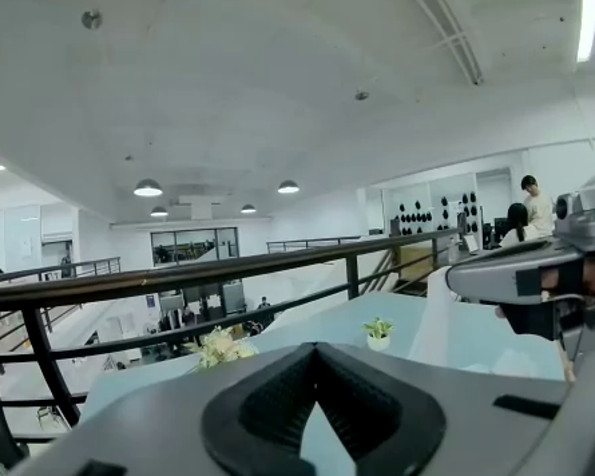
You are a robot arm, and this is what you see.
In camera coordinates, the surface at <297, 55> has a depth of 2.19 m.
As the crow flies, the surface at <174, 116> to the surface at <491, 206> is 6.96 m.
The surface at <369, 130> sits 3.84 m from the camera.
